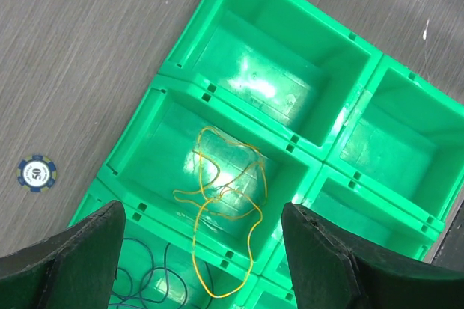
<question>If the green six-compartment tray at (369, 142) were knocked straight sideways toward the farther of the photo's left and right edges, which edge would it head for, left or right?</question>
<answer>left</answer>
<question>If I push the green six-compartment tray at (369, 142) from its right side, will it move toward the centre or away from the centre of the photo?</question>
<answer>toward the centre</answer>
